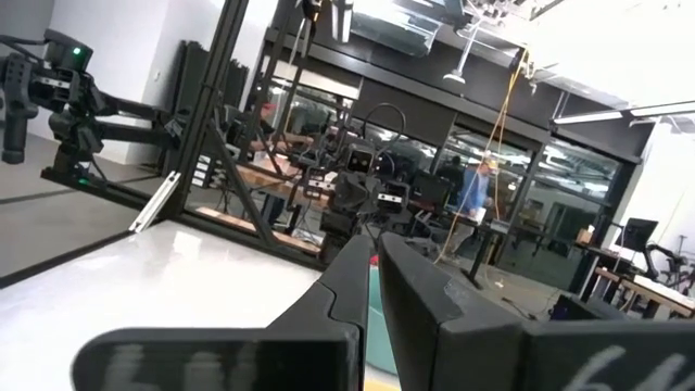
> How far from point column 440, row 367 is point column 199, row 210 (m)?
0.85 m
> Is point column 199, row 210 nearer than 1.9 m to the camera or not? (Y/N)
Y
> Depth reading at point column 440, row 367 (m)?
0.06 m
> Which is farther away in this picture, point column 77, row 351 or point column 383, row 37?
point column 383, row 37
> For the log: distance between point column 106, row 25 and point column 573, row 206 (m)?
5.81 m
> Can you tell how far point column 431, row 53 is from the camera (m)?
4.19 m
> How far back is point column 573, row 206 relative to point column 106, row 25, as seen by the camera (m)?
1.00 m
